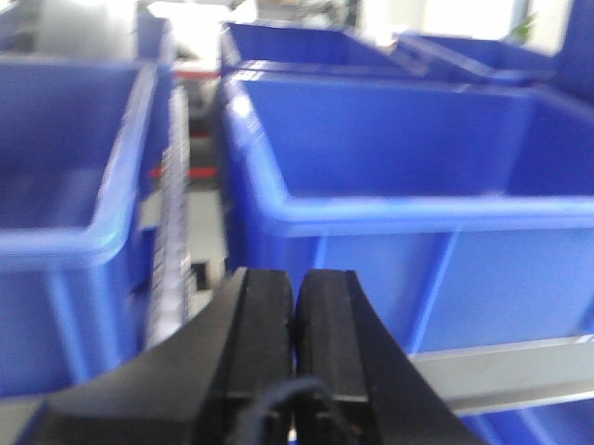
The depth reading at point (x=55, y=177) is 66.6 cm.
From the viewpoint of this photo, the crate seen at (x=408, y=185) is 74.3 cm away.
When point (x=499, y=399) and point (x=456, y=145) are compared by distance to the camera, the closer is point (x=499, y=399).
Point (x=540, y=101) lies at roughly 67.0 cm from the camera.
